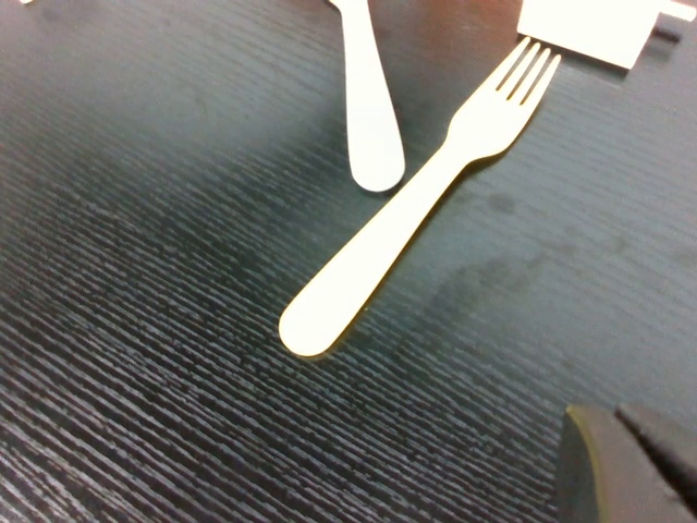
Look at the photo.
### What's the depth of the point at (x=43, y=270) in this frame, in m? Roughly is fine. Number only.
0.28

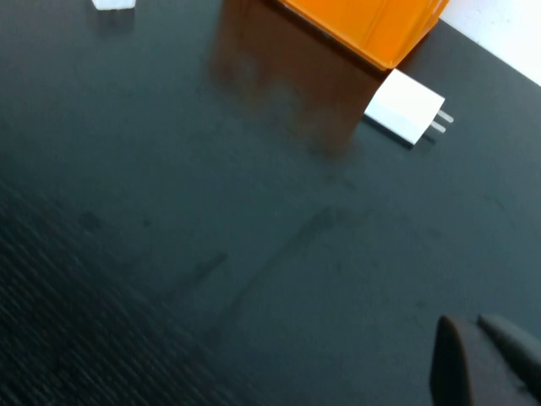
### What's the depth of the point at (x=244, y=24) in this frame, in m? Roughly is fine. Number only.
0.48

